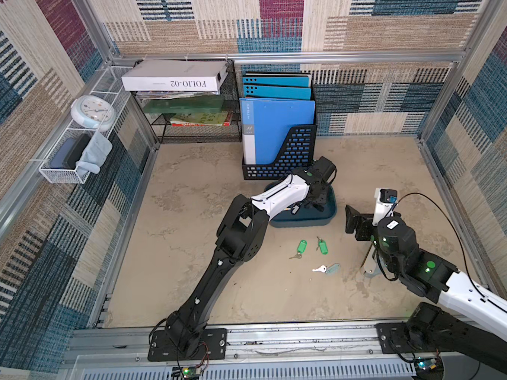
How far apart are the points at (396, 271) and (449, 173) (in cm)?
66.7
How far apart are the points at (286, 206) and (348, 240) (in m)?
0.348
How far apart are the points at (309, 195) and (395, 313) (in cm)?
42.9
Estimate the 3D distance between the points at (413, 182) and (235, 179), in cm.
68.6
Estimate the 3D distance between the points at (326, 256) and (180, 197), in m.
0.571
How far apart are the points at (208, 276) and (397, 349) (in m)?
0.527
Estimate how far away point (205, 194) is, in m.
1.059
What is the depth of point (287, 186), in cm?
70.8
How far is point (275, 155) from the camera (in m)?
0.987
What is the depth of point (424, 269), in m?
0.561
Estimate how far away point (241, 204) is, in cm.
62.5
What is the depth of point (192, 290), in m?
0.844
